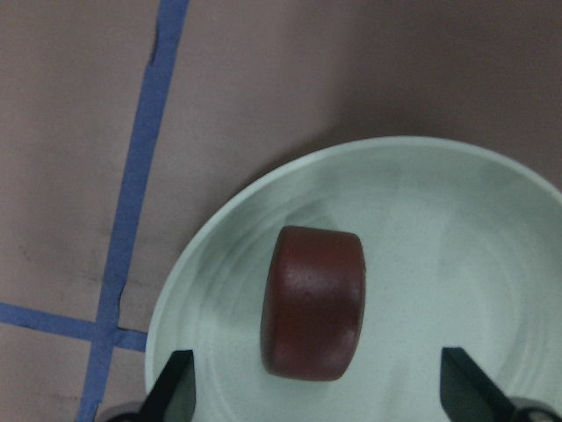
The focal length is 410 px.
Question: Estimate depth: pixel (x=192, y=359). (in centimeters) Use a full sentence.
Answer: In this image, the depth of pixel (x=192, y=359) is roughly 14.2 cm.

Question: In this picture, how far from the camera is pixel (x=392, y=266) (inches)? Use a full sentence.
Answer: The depth of pixel (x=392, y=266) is 7.2 in.

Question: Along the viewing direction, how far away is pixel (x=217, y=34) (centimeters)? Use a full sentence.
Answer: From the viewpoint of this photo, pixel (x=217, y=34) is 15.8 cm away.

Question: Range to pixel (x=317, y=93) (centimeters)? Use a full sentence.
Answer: Pixel (x=317, y=93) appears at a camera distance of 16.5 cm.

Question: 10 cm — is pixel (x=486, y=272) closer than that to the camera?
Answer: no

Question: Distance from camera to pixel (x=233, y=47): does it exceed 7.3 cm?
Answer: yes

